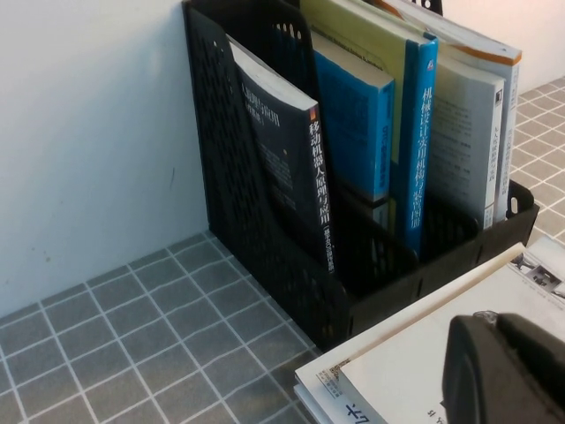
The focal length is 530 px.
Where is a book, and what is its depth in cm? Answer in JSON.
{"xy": [283, 114], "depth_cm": 42.1}
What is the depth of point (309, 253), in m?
0.504
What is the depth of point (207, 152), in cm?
60.6
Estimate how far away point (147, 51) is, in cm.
53.5
